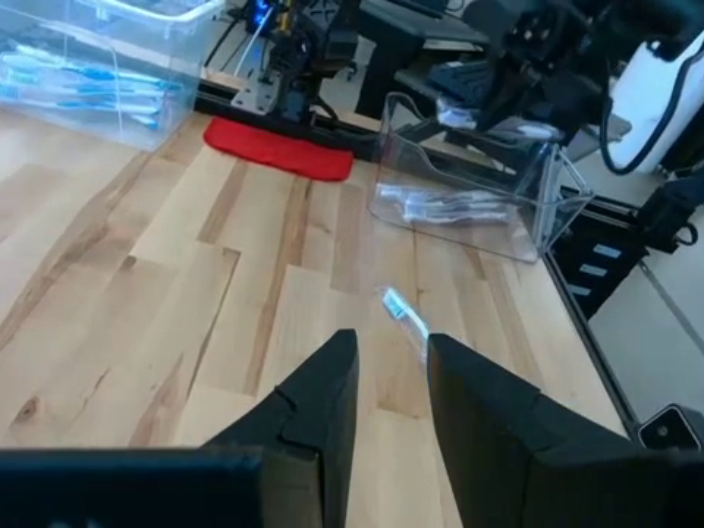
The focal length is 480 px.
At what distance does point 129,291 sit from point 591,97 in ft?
1.374

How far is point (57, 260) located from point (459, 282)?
376mm

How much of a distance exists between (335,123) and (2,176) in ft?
1.380

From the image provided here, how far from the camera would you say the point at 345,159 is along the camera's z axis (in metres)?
0.654

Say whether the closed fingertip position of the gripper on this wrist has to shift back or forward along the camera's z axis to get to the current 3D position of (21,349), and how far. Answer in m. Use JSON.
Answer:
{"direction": "forward", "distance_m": 0.191}

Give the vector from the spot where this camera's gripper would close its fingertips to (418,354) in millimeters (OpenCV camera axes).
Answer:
(47, 57, 298)

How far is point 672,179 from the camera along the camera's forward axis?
0.727 metres

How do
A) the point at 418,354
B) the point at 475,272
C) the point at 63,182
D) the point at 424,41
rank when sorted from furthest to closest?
the point at 424,41 → the point at 475,272 → the point at 63,182 → the point at 418,354

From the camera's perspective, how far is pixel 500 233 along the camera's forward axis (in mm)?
634

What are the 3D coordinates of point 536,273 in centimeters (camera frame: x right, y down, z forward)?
(22.4, 1.2, 57.9)

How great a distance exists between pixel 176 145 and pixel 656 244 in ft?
2.397

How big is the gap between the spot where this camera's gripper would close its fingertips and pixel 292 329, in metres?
0.286

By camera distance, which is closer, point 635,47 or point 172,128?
point 635,47

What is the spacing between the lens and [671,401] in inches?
74.38

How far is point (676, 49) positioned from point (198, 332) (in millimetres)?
454

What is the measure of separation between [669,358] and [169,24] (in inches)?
94.84

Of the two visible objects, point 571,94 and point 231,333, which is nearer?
point 231,333

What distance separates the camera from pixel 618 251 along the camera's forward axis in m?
0.754

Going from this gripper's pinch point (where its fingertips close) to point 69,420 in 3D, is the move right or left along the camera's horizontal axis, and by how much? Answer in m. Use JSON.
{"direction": "left", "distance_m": 0.176}

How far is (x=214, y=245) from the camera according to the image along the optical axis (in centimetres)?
43.9

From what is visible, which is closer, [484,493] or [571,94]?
[484,493]

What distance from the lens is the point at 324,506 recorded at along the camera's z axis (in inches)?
2.55

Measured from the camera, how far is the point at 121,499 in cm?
3.6

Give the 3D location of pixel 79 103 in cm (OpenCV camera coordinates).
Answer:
(-29.3, -17.3, 50.7)

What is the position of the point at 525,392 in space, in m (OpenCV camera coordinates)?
(0.028, 0.020, 0.075)

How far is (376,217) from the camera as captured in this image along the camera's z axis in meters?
0.567

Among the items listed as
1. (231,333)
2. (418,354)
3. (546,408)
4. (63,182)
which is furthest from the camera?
(63,182)
